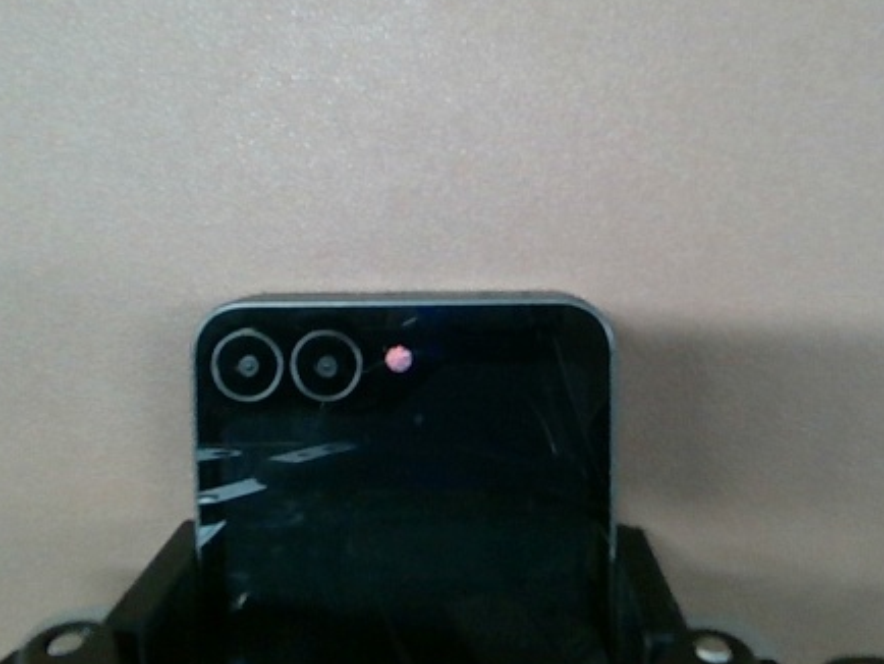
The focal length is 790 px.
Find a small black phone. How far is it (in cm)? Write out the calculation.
Pixel: (406, 451)
Edge pixels: (200, 527), (611, 522)
Apparent span = √((611 − 200)² + (527 − 522)²) = 411 px
Physical span ≈ 7.1 cm
Depth = focal length × physical span ÷ apparent span = 790 × 7.1 ÷ 411 = 13.6 cm
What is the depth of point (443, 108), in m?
0.15
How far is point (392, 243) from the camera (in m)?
0.15
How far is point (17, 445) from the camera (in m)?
0.15
